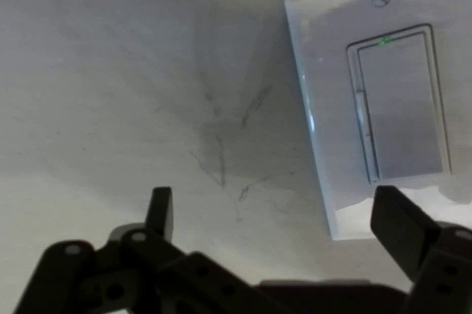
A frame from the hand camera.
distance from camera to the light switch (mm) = 162
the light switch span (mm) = 64
